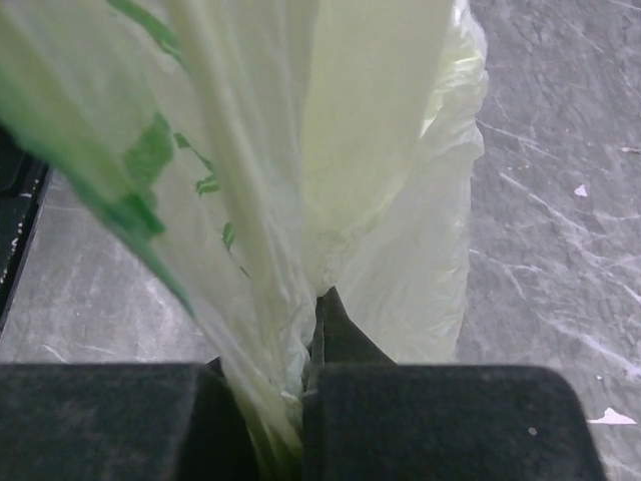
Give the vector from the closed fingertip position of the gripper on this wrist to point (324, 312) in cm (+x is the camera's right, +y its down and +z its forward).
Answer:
(0.2, 0.1, -3.6)

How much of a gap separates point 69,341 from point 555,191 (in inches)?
15.27

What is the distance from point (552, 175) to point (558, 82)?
0.109 metres

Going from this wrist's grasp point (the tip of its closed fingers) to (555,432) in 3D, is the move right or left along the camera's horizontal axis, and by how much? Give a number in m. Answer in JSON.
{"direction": "right", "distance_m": 0.018}

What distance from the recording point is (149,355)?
0.296 metres

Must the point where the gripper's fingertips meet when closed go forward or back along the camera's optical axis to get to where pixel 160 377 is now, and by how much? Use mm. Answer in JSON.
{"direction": "back", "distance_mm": 116}

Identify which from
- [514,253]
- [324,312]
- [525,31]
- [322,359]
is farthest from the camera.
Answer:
[525,31]

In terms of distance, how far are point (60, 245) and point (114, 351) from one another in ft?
0.310

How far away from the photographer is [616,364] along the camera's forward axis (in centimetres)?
30.0

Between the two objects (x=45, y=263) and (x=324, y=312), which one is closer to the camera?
(x=324, y=312)

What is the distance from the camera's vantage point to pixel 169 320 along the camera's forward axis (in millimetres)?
306

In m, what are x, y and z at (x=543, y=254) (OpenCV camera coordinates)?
(0.175, 0.011, 0.334)

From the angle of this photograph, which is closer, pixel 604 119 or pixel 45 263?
pixel 45 263

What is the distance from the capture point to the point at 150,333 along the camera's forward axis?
302 mm

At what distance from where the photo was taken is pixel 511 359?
0.301 m

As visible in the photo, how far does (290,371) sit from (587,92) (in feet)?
1.467

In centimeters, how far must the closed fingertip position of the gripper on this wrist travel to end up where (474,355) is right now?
19.7

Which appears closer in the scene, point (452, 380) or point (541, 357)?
point (452, 380)

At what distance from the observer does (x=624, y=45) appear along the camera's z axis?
1.411 feet

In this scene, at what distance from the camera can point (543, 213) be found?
0.348 m

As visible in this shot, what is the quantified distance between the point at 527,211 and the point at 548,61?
0.579 feet

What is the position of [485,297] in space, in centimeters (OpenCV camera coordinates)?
(12.2, 4.2, 31.8)

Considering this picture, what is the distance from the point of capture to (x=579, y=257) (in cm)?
33.4

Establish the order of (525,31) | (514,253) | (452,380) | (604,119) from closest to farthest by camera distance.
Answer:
(452,380)
(514,253)
(604,119)
(525,31)

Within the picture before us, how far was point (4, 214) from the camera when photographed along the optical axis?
1.092 feet

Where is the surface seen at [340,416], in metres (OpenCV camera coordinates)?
(0.001, 0.013, 0.031)

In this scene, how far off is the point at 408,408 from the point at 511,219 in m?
0.347
